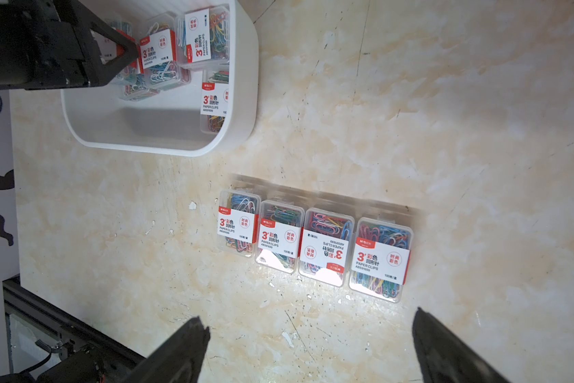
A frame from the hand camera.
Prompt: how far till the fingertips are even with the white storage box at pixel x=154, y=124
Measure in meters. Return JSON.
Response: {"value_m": 0.262}

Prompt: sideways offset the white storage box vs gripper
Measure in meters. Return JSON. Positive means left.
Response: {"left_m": 0.217}

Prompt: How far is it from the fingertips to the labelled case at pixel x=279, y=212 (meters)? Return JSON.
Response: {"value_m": 0.164}

